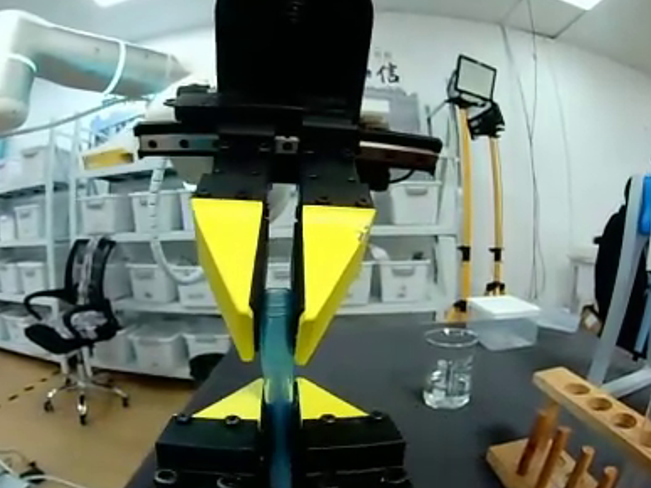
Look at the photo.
Using depth, how far is the spot at (105, 424) from the slim teal-tinted tube at (276, 367) in metres?
1.88 m
How far into the scene is the spot at (446, 337), counting from the camera in metres?
0.39 m
how far is it the spot at (98, 29) to the spot at (488, 113)
(in metres)
2.91 m
